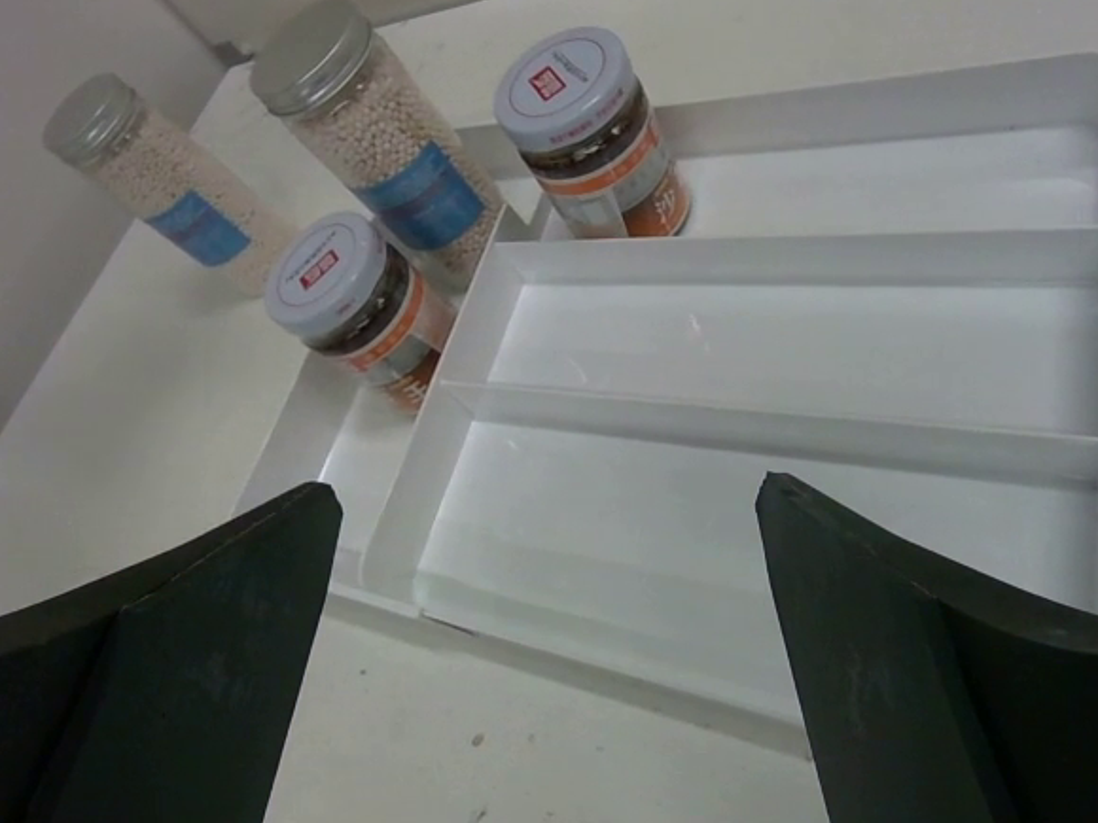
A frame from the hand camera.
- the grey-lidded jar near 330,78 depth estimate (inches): 12.1
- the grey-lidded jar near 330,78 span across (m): 0.055
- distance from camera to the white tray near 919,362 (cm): 28.9
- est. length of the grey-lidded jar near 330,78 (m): 0.135
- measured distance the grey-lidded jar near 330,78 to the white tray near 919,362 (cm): 26.4
